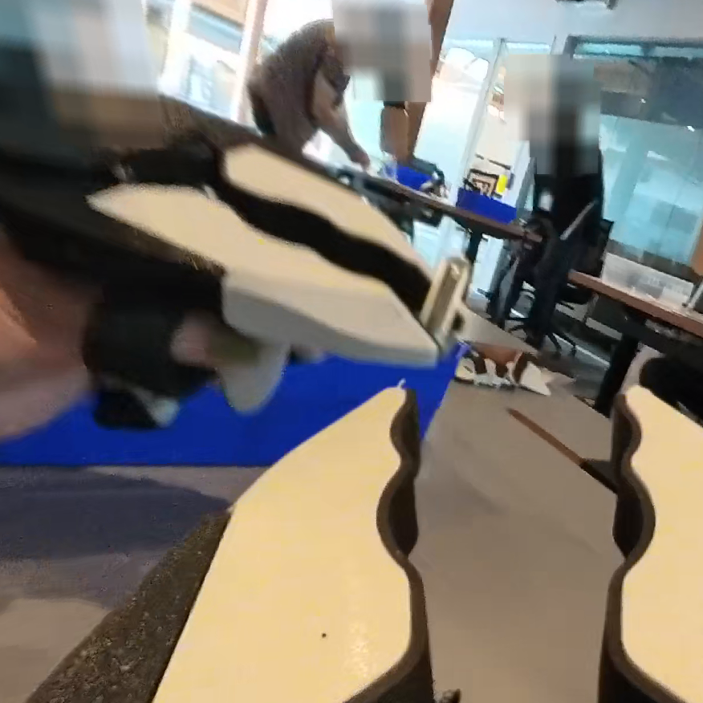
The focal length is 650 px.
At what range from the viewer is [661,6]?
16.230ft

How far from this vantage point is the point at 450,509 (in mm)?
435

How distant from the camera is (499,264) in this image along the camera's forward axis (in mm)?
3894

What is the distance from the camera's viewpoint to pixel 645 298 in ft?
6.929

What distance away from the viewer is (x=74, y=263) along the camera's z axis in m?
0.185

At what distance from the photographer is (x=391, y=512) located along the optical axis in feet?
0.304

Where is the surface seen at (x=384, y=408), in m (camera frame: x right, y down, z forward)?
(0.007, 0.011, 0.117)

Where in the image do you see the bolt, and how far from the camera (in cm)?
[444, 297], 18.2 cm

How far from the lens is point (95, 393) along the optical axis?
9.72 inches

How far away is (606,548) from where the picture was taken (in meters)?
0.426

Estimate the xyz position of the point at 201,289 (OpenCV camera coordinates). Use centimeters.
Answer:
(-3.3, -1.3, 18.0)
